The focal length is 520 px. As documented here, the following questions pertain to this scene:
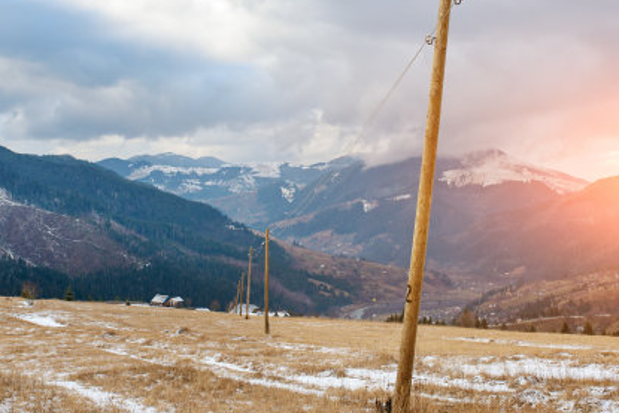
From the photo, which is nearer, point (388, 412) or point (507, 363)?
point (388, 412)

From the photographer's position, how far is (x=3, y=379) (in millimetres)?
21494

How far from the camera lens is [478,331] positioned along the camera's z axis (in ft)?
257

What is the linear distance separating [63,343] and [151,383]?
64.9ft

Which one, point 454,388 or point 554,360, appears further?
point 554,360

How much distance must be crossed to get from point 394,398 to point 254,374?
1053 centimetres

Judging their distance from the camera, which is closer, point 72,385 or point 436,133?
point 436,133

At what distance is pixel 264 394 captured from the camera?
784 inches

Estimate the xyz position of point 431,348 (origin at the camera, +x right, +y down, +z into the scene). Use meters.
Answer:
(8.72, 10.02, 37.49)

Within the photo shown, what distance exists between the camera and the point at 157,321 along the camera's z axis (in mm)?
74614

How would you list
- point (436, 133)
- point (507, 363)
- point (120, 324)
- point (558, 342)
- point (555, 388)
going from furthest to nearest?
point (120, 324) > point (558, 342) > point (507, 363) > point (555, 388) > point (436, 133)

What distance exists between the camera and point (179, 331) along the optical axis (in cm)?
5178

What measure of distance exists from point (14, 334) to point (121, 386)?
30119 millimetres

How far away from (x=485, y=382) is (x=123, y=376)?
49.9 ft

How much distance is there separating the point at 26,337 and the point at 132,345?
33.6 feet

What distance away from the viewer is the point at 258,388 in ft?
69.1

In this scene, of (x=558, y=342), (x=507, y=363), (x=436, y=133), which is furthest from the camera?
(x=558, y=342)

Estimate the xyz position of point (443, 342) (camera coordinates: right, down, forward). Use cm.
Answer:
(1183, 1187, 4631)

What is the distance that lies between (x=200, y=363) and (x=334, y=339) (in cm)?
2275

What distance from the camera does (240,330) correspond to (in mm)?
62052

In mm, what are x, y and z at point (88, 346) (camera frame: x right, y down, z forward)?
(-15157, 9600, 36943)

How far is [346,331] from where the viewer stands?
68458 millimetres

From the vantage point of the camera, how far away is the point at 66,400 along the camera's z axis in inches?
719
